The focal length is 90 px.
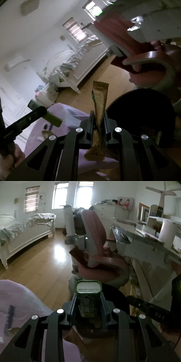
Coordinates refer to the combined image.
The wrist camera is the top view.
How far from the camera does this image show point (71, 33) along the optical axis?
11.857ft

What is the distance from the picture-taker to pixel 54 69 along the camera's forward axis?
3.34 m

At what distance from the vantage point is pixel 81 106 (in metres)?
1.50

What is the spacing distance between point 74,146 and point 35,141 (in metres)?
0.55

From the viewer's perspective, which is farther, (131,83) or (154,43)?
(131,83)

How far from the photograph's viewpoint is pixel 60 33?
340.7 centimetres

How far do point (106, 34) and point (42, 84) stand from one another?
347.3 centimetres

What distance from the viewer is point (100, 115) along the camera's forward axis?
10.8cm

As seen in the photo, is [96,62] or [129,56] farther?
[96,62]

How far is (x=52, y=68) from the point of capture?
132.98 inches

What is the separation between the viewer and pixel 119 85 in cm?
121.1

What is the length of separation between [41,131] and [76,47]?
427.7cm

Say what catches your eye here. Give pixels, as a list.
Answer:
- round black bin (145, 108)

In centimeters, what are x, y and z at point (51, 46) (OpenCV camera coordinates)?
(-182.0, -202.4, 334.1)

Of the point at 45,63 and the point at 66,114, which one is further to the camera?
the point at 45,63

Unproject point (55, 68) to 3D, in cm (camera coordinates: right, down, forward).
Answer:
(-145.1, -92.2, 330.1)

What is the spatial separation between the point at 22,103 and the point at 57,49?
2838 millimetres

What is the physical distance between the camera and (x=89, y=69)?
205.3 centimetres
